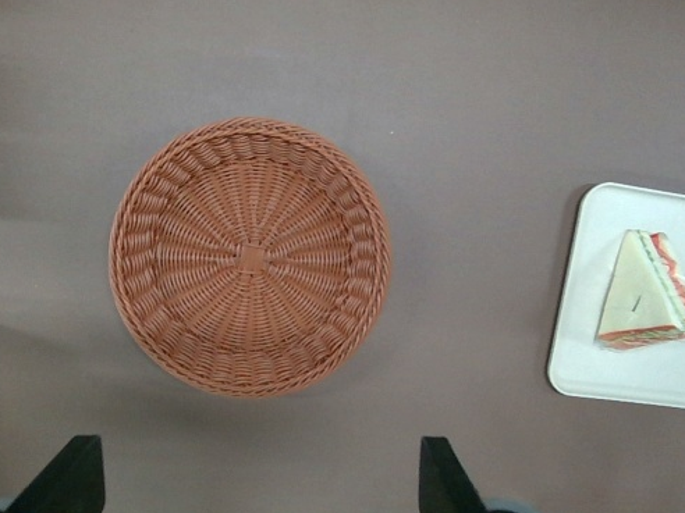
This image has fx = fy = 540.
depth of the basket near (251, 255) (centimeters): 59.6
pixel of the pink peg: Not in frame.
